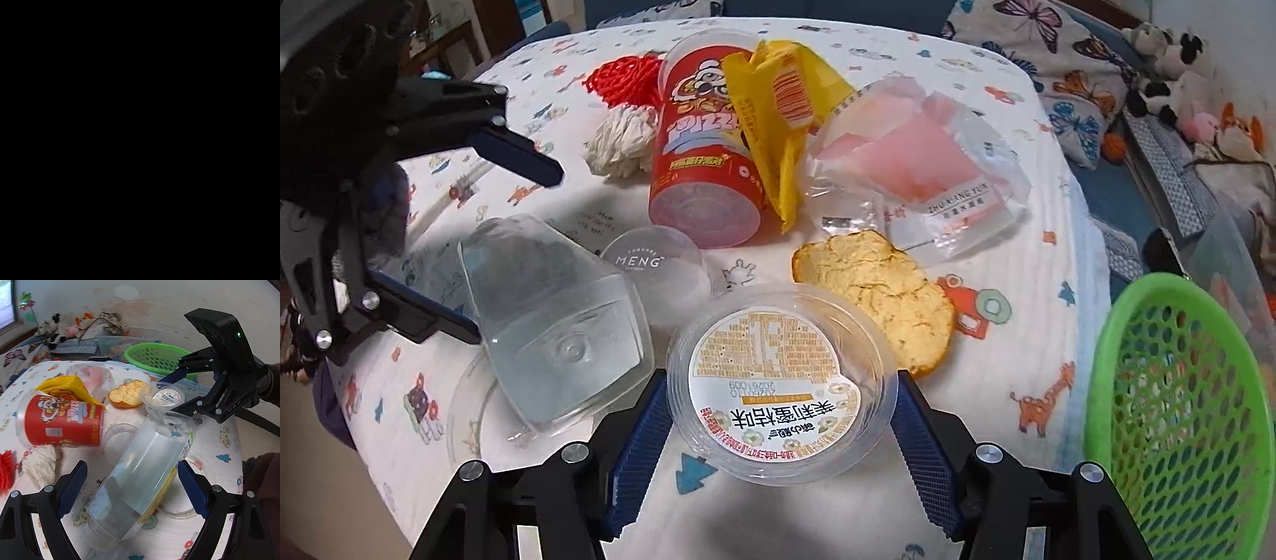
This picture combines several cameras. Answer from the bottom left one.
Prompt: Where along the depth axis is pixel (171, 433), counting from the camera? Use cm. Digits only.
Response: 13.2

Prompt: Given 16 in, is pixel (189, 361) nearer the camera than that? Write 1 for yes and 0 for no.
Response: 1

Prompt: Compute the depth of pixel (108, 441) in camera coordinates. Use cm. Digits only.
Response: 19.4

